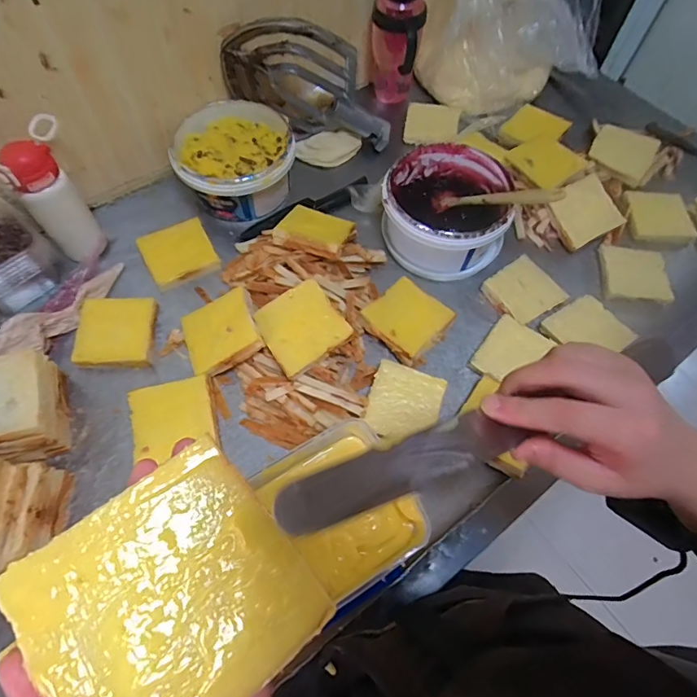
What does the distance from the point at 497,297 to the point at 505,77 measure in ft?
1.63

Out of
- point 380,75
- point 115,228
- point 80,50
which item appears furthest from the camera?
point 380,75

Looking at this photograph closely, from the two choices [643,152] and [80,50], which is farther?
[643,152]

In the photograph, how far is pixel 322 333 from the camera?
0.65m

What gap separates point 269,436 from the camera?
2.089 ft

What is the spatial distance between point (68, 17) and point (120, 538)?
27.57 inches

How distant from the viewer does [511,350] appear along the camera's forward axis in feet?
2.20

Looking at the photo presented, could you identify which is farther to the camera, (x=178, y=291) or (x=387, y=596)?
(x=178, y=291)

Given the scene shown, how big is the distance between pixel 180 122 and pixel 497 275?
60.7 cm

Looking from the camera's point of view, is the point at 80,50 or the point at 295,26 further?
the point at 295,26

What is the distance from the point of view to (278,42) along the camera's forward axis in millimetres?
736

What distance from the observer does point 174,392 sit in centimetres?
63.1

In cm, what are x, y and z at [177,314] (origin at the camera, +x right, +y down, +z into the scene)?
(-27.8, -5.5, 73.4)

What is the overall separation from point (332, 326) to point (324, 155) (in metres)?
0.40

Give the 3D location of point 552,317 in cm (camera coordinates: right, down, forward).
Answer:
(32.6, -4.9, 72.7)

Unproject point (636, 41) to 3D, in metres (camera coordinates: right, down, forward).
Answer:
(1.004, -1.073, 1.574)

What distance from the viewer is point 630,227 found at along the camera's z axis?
0.82 m

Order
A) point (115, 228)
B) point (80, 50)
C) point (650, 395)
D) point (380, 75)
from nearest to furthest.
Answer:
point (650, 395) → point (80, 50) → point (115, 228) → point (380, 75)

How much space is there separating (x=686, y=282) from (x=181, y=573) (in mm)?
949

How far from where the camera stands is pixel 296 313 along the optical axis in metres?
0.66

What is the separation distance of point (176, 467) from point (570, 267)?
748 millimetres

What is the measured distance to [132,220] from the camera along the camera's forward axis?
82.1 centimetres

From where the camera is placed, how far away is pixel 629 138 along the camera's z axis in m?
0.83
